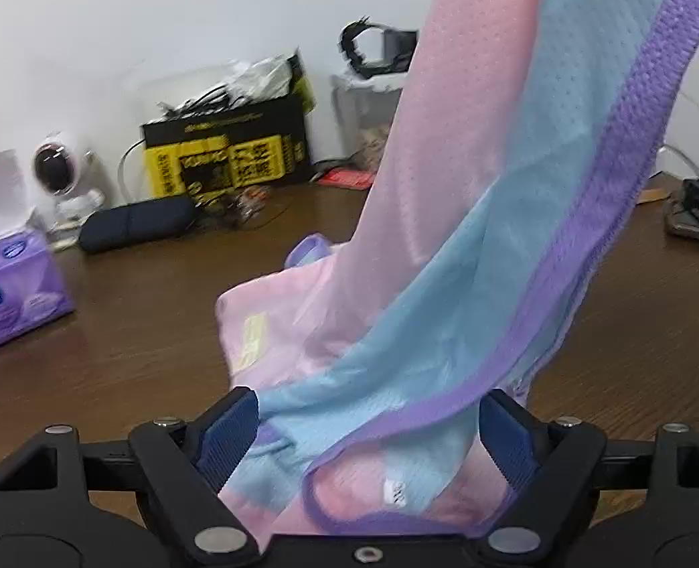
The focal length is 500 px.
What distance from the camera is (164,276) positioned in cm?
43.1

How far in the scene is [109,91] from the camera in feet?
1.782

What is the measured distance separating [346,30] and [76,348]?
44.6 centimetres

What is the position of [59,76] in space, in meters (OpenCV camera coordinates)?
(-0.365, -0.257, 0.512)

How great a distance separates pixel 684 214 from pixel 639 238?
7.6 centimetres

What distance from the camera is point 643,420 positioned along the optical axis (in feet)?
0.756

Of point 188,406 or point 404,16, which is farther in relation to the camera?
point 404,16

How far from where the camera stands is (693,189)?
1.438 feet

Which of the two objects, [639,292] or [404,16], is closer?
[639,292]

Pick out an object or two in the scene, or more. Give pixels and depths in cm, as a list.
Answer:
- brown table (89, 370): 32.2 cm
- yellow-black carton (229, 149): 54.4 cm

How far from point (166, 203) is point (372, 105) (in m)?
0.256

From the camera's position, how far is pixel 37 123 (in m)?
0.530

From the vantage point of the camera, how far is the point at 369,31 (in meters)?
0.550

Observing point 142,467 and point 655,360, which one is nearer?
point 142,467

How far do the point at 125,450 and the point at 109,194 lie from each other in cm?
57.7

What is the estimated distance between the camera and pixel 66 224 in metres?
0.538

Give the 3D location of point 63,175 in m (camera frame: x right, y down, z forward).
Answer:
(-0.334, -0.125, 0.508)

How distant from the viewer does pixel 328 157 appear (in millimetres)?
665
